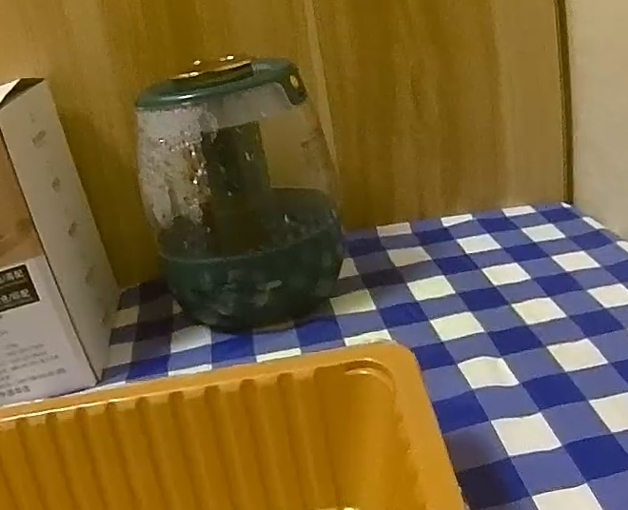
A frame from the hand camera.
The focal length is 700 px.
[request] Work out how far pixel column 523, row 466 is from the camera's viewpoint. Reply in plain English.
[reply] In this image, the depth of pixel column 523, row 466 is roughly 300mm.
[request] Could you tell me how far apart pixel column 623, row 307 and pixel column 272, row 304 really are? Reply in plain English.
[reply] In the real scene, pixel column 623, row 307 and pixel column 272, row 304 are separated by 220mm, point to point.
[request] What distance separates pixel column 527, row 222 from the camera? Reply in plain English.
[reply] Pixel column 527, row 222 lies at roughly 555mm from the camera.
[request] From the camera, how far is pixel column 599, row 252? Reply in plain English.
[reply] The depth at pixel column 599, row 252 is 490mm.
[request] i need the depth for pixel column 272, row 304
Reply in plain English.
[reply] Pixel column 272, row 304 sits 440mm from the camera.
